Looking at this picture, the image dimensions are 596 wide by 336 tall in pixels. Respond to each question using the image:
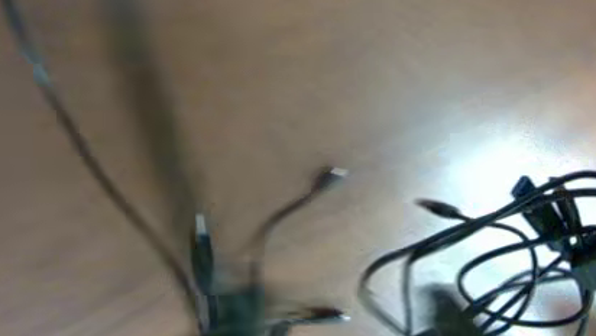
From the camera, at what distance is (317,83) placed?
0.387 meters

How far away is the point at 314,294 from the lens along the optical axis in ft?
1.312

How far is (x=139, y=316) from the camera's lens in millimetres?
363

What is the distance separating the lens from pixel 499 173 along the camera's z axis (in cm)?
44.5

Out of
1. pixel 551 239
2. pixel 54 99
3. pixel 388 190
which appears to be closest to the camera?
pixel 551 239

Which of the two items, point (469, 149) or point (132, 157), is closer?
point (132, 157)

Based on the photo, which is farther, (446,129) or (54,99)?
(446,129)

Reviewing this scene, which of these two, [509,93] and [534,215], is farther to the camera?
[509,93]

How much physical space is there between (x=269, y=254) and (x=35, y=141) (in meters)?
0.182

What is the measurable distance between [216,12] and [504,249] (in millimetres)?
346

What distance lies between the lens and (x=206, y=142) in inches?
14.41

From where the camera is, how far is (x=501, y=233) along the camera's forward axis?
0.451 meters

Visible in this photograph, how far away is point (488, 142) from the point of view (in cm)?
43.8

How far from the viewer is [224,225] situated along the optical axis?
0.375 metres

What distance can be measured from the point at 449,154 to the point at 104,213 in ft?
0.949

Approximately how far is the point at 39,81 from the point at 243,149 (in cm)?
14.3

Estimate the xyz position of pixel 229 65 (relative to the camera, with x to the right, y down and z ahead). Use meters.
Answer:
(-0.051, -0.079, 0.366)

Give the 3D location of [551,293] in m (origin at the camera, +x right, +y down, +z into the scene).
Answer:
(0.270, 0.134, 0.476)

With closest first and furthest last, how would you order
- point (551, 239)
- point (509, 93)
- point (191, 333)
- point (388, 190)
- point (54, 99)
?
point (551, 239) → point (54, 99) → point (191, 333) → point (388, 190) → point (509, 93)

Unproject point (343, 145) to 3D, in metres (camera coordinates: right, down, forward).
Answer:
(0.040, -0.019, 0.397)

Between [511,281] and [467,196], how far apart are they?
10.5cm

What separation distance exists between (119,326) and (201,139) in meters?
0.145

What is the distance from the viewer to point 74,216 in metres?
0.346
